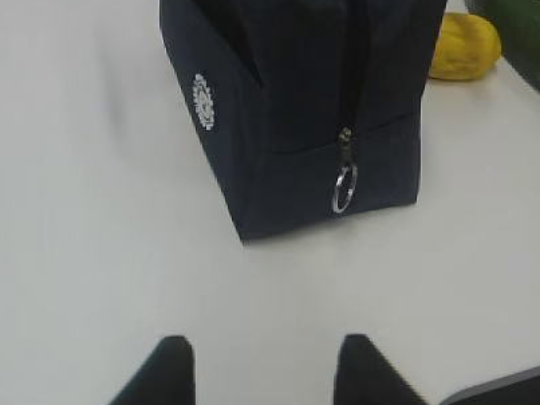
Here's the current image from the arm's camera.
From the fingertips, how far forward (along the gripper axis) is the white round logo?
11.8 inches

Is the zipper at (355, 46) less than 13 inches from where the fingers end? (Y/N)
Y

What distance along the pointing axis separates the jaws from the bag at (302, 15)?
8.1 inches

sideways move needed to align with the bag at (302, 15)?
right by 0.8 inches

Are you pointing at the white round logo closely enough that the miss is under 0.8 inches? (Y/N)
N

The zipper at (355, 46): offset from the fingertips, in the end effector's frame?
right by 1.8 inches, up by 1.3 inches, forward by 8.5 inches

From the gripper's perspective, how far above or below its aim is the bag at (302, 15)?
up by 1.9 inches

